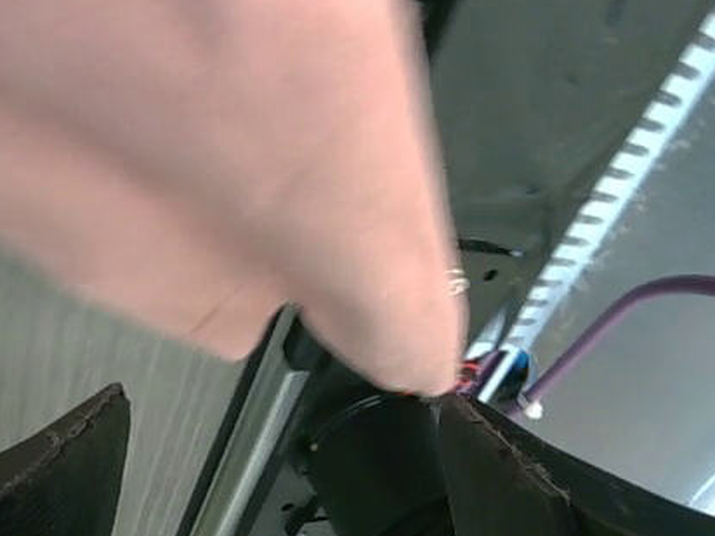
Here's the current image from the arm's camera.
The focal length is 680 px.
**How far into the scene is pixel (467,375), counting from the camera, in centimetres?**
31.8 centimetres

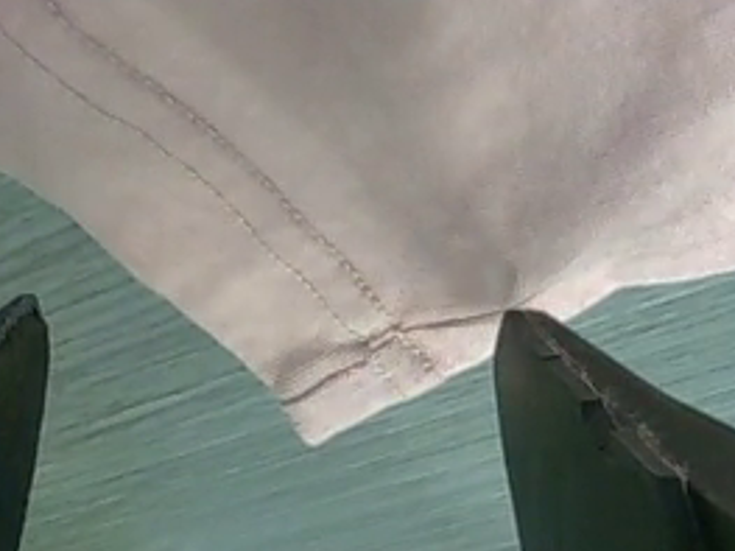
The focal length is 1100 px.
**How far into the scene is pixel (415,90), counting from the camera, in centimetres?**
13.7 centimetres

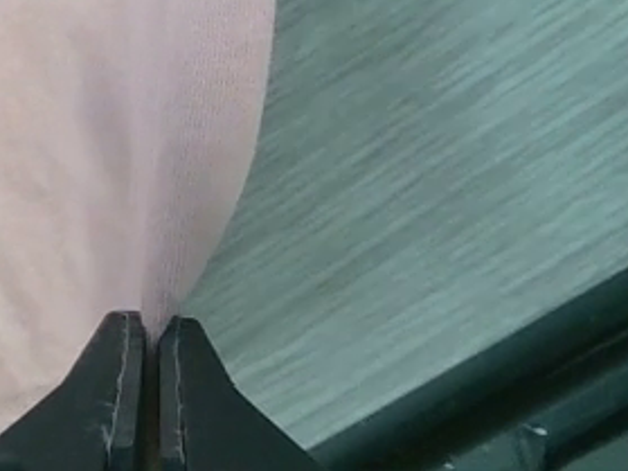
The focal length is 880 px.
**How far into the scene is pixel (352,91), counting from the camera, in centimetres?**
19.8 centimetres

